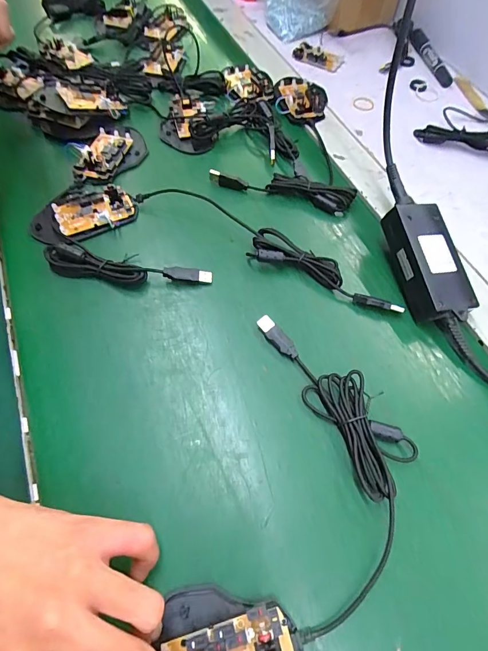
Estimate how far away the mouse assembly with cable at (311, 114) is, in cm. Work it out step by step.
Endpoints: (210, 170), (349, 207)
Physical span ≈ 19.3 cm
Span in the image = √((349 − 210)² + (207 − 170)²) = 144 px
Focal length ≈ 370 px
Depth = focal length × physical span / span in the image = 370 × 19.3 / 144 = 49.6 cm
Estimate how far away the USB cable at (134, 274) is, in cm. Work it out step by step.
Endpoints: (44, 254), (212, 284)
Physical span ≈ 17.4 cm
Span in the image = √((212 − 44)² + (284 − 254)²) = 171 px
Depth = focal length × physical span / span in the image = 370 × 17.4 / 171 = 37.6 cm
